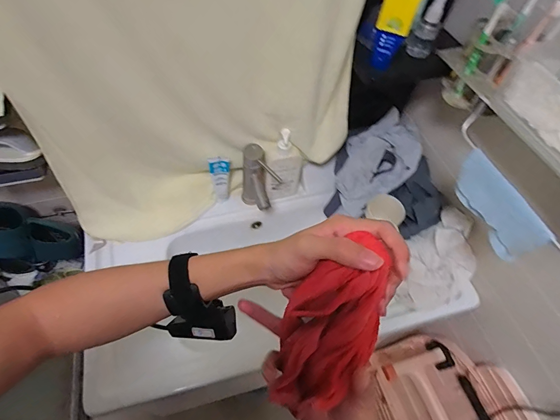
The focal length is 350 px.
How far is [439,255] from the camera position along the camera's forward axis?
757mm

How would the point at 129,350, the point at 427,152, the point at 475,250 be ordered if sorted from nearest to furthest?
the point at 129,350 < the point at 475,250 < the point at 427,152

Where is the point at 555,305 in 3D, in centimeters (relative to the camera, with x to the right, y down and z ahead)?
(47.1, 16.3, 62.7)

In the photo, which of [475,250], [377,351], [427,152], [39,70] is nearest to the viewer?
[39,70]

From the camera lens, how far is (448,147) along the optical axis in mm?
790

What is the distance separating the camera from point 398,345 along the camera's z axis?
103.2 cm

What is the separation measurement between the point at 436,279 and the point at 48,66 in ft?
2.719

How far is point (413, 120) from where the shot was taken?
0.836 meters

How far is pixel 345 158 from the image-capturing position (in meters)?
0.849

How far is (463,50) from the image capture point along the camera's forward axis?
59.0 centimetres

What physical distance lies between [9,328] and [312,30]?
566 millimetres

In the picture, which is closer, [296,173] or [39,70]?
[39,70]

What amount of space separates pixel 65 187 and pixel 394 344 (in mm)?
956

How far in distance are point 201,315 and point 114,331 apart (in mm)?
89

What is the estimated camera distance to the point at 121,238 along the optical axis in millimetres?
797

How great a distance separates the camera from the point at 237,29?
0.555 metres

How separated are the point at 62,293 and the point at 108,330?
57 mm

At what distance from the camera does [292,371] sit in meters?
0.282

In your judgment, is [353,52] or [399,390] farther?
[399,390]

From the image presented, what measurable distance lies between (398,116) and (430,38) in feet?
0.773

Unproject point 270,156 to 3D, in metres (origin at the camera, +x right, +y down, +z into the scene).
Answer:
(-0.023, -0.120, 0.779)

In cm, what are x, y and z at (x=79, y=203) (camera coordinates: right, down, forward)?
(-43.3, -1.4, 71.6)
